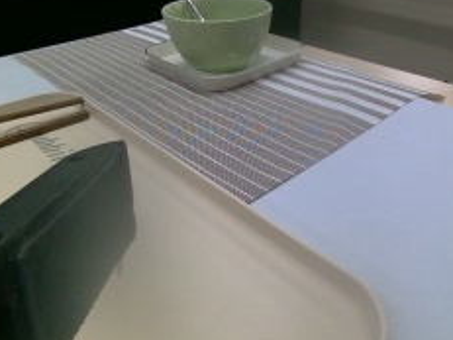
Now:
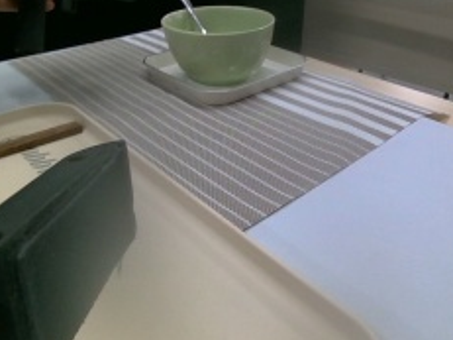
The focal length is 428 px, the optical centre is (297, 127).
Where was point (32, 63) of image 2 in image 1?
[37, 57]
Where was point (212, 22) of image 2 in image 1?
[211, 11]
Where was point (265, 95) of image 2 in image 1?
[264, 80]
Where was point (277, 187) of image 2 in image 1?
[278, 164]
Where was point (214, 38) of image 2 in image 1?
[213, 26]
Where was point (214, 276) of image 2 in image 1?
[220, 244]
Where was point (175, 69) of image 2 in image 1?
[176, 58]
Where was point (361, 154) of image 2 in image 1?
[359, 132]
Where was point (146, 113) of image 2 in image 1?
[149, 100]
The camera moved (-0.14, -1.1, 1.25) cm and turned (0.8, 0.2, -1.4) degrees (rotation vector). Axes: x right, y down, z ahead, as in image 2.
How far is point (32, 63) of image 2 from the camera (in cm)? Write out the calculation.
In image 1: (37, 57)
Lens distortion: small
Without the rotation = (37, 57) rotated by (-0.8, -0.2, 1.4) degrees = (37, 57)
Disparity in y = 57 − 63 = -6 px, too small to triangulate
Depth by eye ≈ 52.3 cm
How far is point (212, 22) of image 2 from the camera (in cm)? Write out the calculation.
In image 1: (211, 11)
Lens distortion: small
Without the rotation = (211, 11) rotated by (-0.8, -0.2, 1.4) degrees = (213, 15)
Disparity in y = 15 − 22 = -7 px, too small to triangulate
Depth by eye ≈ 50.6 cm
